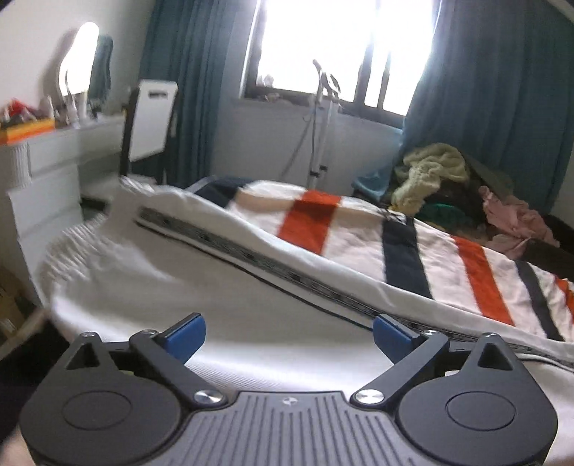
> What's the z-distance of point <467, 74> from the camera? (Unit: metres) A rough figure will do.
About 1.26 metres
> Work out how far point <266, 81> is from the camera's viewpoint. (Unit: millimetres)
About 1765 millimetres
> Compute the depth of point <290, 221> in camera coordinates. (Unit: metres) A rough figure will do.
About 0.55 metres
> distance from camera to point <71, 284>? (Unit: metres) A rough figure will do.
About 0.22 metres
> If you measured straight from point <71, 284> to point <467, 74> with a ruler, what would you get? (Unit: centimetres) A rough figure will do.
About 203 centimetres
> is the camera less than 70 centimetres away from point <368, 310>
Yes
